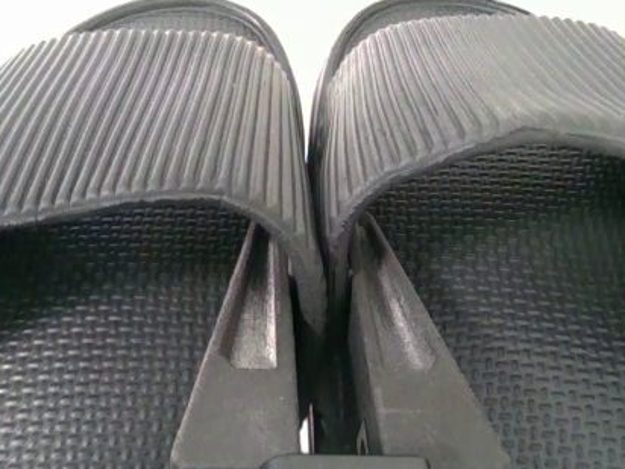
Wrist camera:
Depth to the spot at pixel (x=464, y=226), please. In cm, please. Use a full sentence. Along the camera's viewing axis, the spot at pixel (x=464, y=226) is 12.3 centimeters out.
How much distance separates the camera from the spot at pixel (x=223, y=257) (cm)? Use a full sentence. The distance from the camera to the spot at pixel (x=223, y=257) is 11.5 centimeters.
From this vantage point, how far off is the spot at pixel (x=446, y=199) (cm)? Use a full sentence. The spot at pixel (x=446, y=199) has a depth from the camera of 12.5 centimeters.
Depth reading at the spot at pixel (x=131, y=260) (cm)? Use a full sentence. In this image, the depth of the spot at pixel (x=131, y=260) is roughly 11.4 centimeters.
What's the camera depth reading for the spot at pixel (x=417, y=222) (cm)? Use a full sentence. The spot at pixel (x=417, y=222) lies at roughly 12.2 centimeters from the camera.
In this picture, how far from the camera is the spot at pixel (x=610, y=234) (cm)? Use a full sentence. The camera depth at the spot at pixel (x=610, y=234) is 12.3 centimeters.
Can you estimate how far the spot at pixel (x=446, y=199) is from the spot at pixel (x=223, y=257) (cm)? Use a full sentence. From the spot at pixel (x=223, y=257) to the spot at pixel (x=446, y=199) it is 5.7 centimeters.
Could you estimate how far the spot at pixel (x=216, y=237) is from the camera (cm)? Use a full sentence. The camera is separated from the spot at pixel (x=216, y=237) by 11.6 centimeters.
